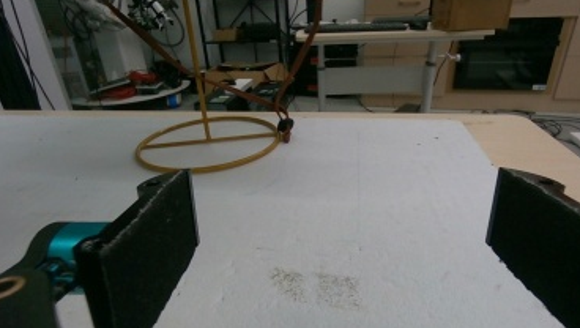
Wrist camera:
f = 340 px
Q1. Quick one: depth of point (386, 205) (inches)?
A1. 10.5in.

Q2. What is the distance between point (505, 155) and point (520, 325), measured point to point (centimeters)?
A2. 26.7cm.

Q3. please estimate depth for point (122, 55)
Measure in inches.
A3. 113.7in.

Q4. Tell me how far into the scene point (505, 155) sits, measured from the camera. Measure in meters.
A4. 0.377m.

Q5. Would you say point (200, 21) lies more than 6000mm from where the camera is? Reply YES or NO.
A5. NO.

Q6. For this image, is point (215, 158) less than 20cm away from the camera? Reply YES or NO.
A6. NO.

